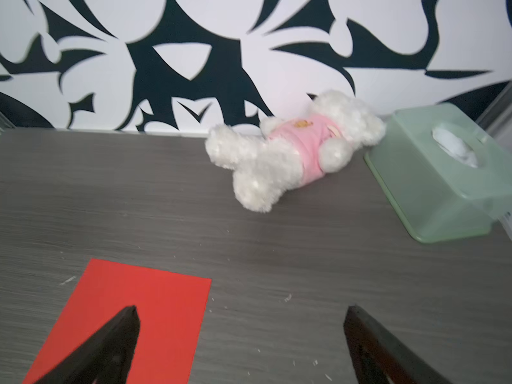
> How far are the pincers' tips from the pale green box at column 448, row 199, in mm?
326 mm
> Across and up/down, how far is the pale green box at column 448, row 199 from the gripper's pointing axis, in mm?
263 mm to the right and 43 mm down
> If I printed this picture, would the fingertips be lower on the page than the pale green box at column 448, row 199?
yes
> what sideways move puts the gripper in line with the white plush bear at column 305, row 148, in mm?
89 mm to the right
